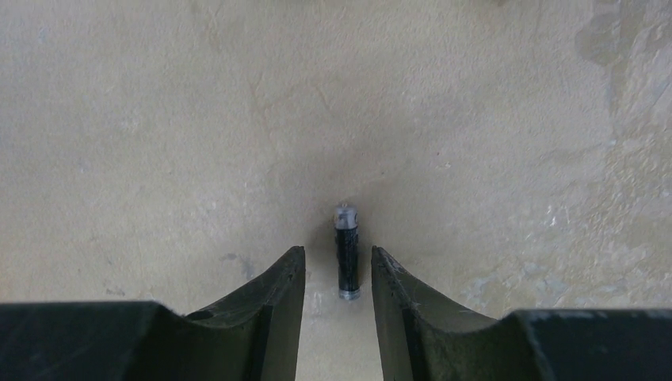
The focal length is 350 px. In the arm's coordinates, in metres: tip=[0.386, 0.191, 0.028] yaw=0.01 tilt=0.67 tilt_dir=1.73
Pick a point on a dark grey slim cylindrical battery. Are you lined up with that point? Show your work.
Dark grey slim cylindrical battery: at (346, 212)
Where the gripper would land if lowered vertically: (339, 252)
Offset right in the picture ≈ 0.003 m
Offset up in the picture ≈ 0.018 m
Picture right, in the arm's axes = (cos(yaw), sin(yaw)) = (cos(0.01), sin(0.01)) = (1.000, 0.010)
Picture up, in the arm's axes = (-sin(yaw), cos(yaw)) = (-0.010, 1.000)
Move = offset right · picture right + offset up · picture up = 0.003 · (1.000, 0.010) + 0.018 · (-0.010, 1.000) = (0.003, 0.018) m
New position = tip + move = (0.386, 0.191) + (0.003, 0.018) = (0.389, 0.209) m
Length of the move = √(0.003² + 0.018²) = 0.018 m
Lined up (within 0.02 m)? 0.018 < 0.02, so yes
